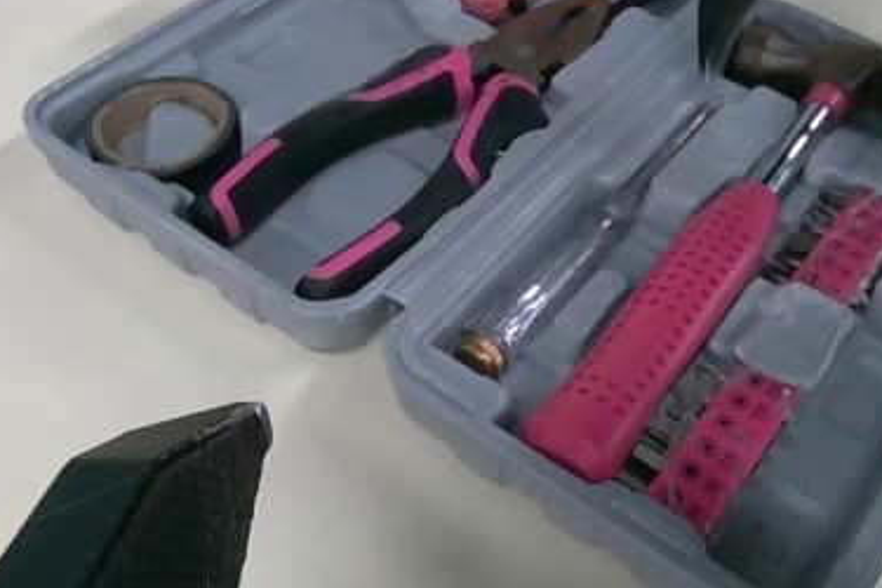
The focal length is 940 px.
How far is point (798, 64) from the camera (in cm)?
29.7
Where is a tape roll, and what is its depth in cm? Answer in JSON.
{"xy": [130, 111], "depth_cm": 27.1}
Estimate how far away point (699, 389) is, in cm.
22.4
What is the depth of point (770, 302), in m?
0.240
